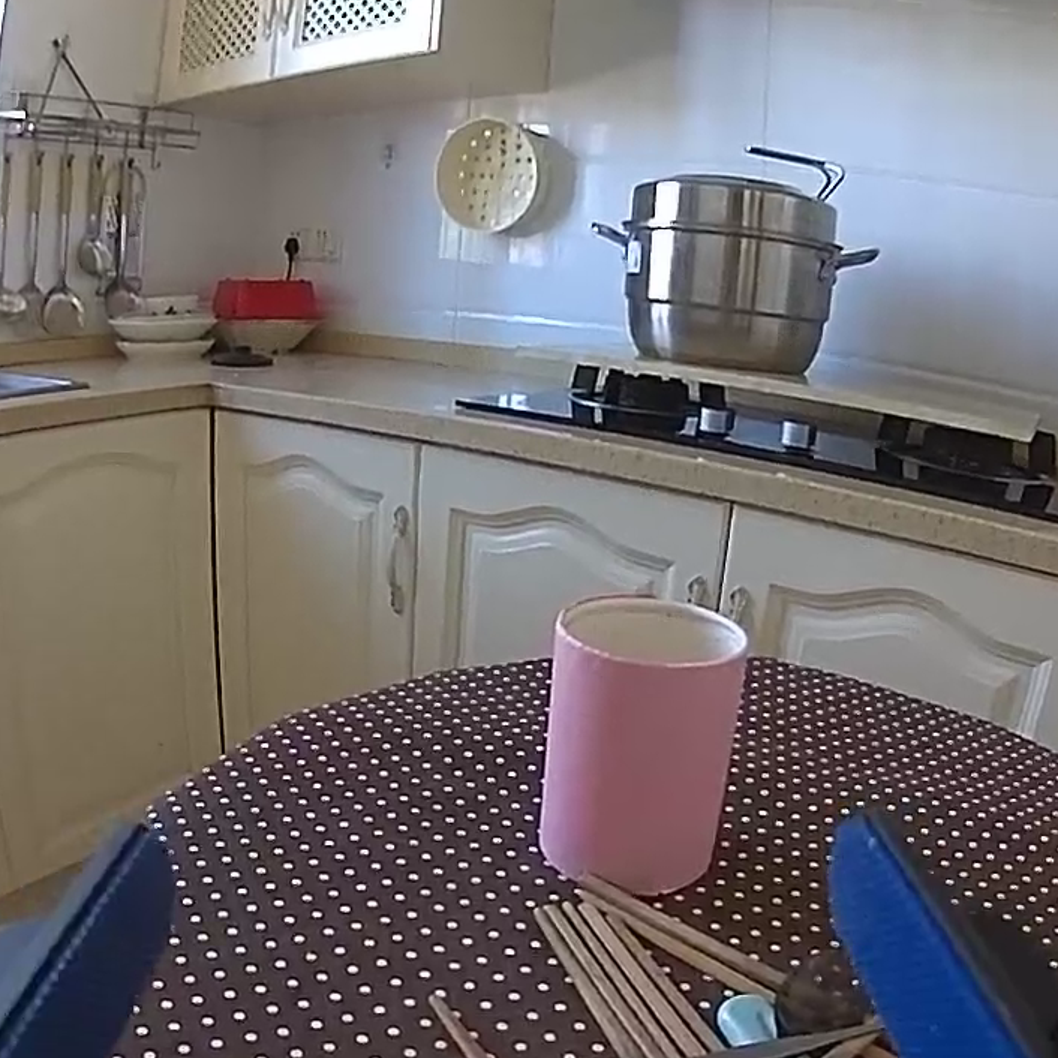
Assuming the steel pot at (x=727, y=298) stays put, should the pink cup be carried down or up in the picture to reach it?
up
compared to the pink cup, is the steel pot at (x=727, y=298) farther from or closer to the camera?
farther
To get the steel pot at (x=727, y=298) to the horizontal middle of the wrist-camera image, which way does it need to be moved sideways?
left
Is the measured width of the pink cup below 20 centimetres?
yes
